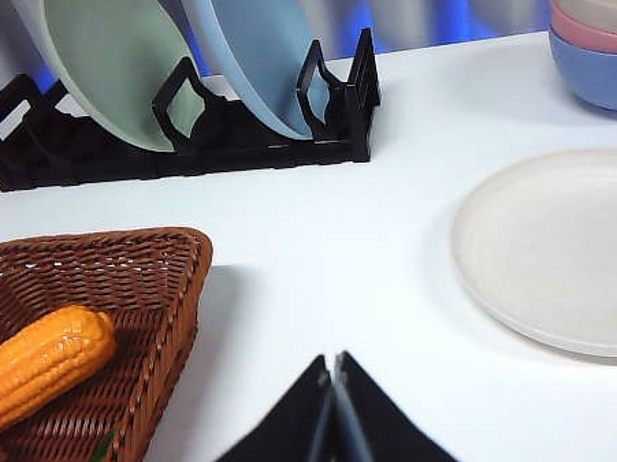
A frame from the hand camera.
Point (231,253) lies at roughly 52 centimeters from the camera.
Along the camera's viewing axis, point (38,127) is 69 centimeters out.
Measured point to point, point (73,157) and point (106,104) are 11 centimeters apart.
